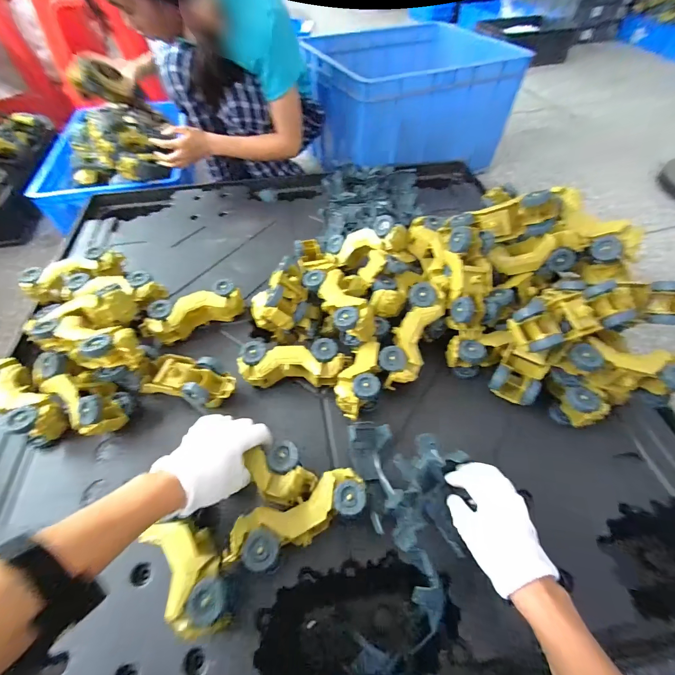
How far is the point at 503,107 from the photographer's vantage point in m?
0.989

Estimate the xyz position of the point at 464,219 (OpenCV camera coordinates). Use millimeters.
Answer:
(213, -197, 553)

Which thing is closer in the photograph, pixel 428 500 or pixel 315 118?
pixel 428 500

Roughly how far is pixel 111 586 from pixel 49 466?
8.24 inches

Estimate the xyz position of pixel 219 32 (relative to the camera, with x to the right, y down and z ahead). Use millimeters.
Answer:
(-234, -603, 655)

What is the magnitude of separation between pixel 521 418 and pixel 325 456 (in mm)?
306

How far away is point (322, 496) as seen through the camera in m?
0.395

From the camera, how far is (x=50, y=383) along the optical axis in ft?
1.620

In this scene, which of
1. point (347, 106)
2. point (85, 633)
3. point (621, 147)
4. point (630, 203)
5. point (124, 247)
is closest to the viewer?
point (85, 633)

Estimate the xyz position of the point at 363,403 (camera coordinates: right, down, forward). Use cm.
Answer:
(4.1, 10.2, 51.3)

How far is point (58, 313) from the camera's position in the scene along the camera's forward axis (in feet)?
1.800

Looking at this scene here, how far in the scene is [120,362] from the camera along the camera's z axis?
0.476 m

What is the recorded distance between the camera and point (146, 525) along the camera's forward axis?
11.73 inches

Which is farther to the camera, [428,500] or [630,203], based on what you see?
[630,203]

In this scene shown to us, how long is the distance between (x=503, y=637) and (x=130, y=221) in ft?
3.393

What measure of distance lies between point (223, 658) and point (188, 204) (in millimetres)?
887

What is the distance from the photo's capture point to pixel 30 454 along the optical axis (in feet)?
1.588

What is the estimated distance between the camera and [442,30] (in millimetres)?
1137

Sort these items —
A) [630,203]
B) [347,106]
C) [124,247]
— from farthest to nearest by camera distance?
[630,203]
[347,106]
[124,247]

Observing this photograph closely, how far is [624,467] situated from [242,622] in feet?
1.759

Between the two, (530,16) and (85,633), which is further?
(530,16)

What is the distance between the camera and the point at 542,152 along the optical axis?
1.312m

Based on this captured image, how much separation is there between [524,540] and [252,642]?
314mm
